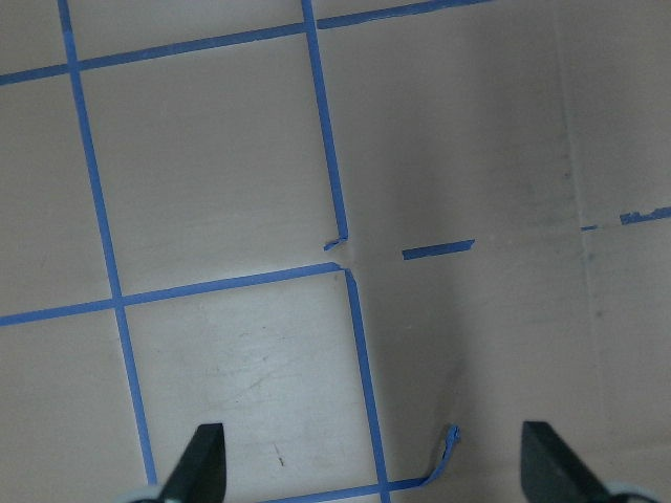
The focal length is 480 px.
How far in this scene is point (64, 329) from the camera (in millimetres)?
507

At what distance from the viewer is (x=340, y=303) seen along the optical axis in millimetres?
503

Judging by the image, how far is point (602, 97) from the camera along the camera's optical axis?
485mm

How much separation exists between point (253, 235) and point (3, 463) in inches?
14.44

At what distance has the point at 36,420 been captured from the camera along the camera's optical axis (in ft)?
1.69

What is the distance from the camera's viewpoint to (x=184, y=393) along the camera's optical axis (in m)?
0.51

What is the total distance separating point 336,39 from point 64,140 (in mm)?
295

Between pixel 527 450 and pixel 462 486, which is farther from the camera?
pixel 462 486

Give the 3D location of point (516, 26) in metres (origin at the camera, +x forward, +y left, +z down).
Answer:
(0.482, -0.176, -0.224)

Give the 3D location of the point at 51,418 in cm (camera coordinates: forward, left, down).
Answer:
(51.4, 30.6, 17.9)

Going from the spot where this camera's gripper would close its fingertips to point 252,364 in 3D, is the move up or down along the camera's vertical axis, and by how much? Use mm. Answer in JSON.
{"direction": "down", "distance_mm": 60}

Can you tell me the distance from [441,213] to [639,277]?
0.21 meters

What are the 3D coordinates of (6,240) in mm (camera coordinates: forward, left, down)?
(502, 346, -11)

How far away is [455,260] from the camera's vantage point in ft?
1.63

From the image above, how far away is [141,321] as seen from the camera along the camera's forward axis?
506 millimetres

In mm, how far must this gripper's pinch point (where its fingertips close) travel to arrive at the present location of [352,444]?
381

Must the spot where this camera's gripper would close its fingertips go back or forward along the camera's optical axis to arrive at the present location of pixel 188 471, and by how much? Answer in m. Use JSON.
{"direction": "back", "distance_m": 0.044}

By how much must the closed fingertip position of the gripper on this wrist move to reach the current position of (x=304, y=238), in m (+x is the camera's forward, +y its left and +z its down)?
(0.338, 0.048, -0.071)

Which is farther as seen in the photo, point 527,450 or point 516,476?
point 516,476

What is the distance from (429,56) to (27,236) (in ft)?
1.48

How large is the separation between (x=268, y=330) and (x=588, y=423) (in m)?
0.35

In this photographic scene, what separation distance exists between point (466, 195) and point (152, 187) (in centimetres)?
32.1

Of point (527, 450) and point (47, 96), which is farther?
point (47, 96)

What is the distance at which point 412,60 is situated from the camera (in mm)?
486

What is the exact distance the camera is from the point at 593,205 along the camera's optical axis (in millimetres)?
492
